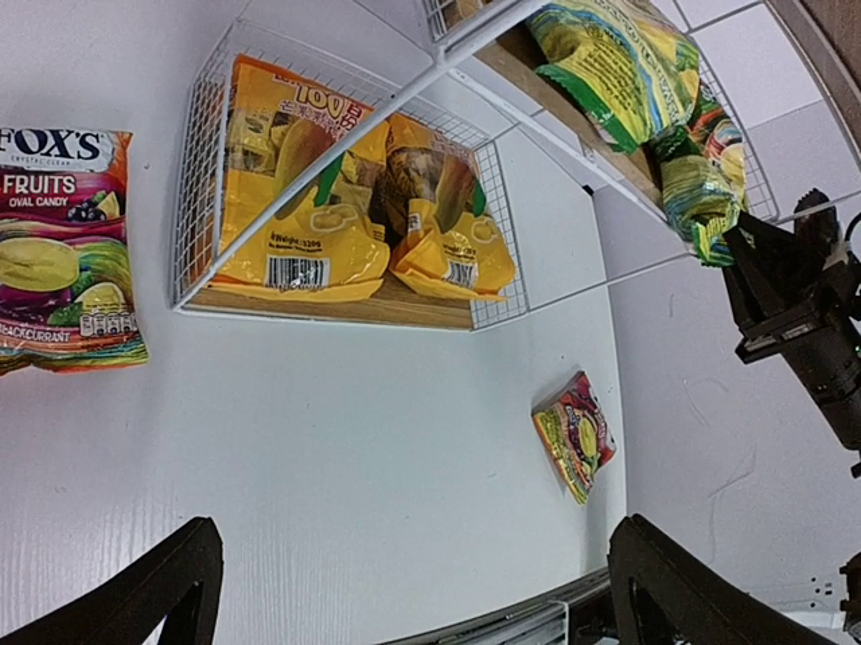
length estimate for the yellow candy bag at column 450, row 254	0.149 m
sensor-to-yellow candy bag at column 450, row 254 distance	0.367 m
